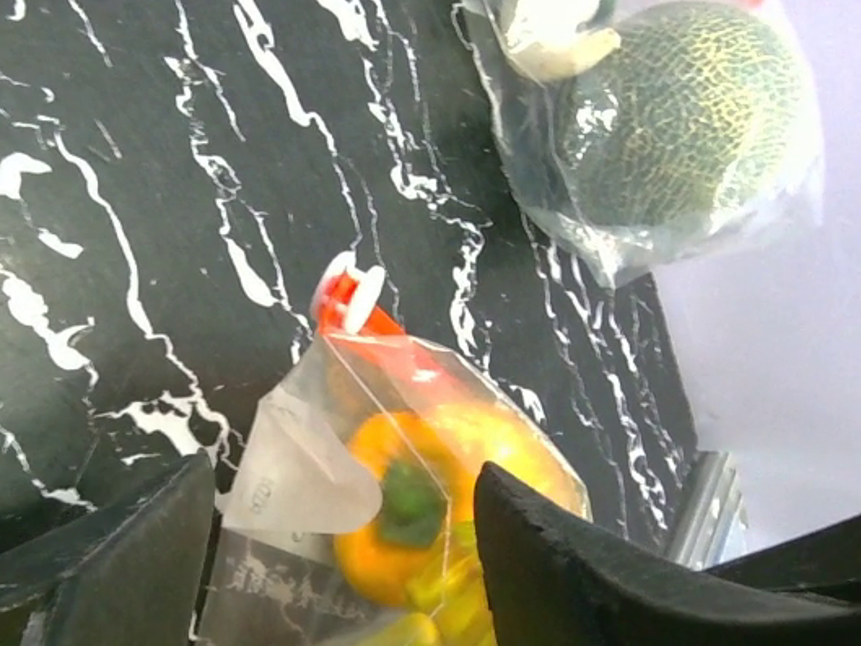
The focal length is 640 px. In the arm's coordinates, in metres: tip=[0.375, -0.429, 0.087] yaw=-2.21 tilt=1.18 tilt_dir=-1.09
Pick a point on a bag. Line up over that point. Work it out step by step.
Bag: at (656, 121)
Spot straight below the gripper: (180, 470)
Error right in the image ≈ 0.192 m
Error up in the image ≈ 0.162 m
Image right, in the arm's axes = (cos(yaw), sin(yaw)) = (cos(-2.21), sin(-2.21)) = (-0.597, -0.803)
Image up, in the arm's axes = (-sin(yaw), cos(yaw)) = (0.803, -0.597)
Move = error right · image right + error up · image up = 0.192 · (-0.597, -0.803) + 0.162 · (0.803, -0.597) = (0.015, -0.251) m
Goal = tip + move = (0.375, -0.429) + (0.015, -0.251) = (0.390, -0.680) m
Distance to move = √(0.015² + (-0.251)²) = 0.251 m
Lined up to begin with (within 0.02 m)? 0.251 ≥ 0.02, so no
